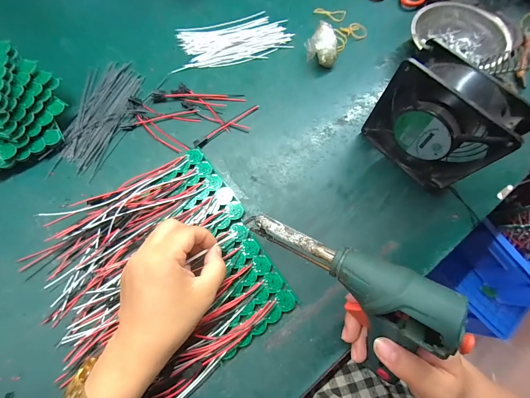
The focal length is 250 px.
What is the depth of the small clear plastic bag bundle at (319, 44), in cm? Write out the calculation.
Edges: (321, 20), (321, 66)
Actual span ≈ 6.7 cm
Span in pixels = 66 - 20 = 46 px
Depth = focal length × actual span / span in pixels = 250 × 6.7 / 46 = 36.4 cm
